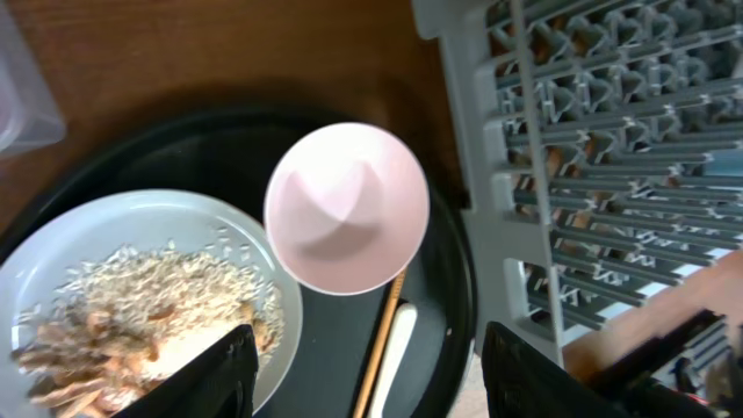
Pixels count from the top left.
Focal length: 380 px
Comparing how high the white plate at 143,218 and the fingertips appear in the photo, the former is higher.
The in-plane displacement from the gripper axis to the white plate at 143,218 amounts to 15.2 cm to the left and 4.3 cm down.
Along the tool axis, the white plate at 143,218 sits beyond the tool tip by 15.0 cm.
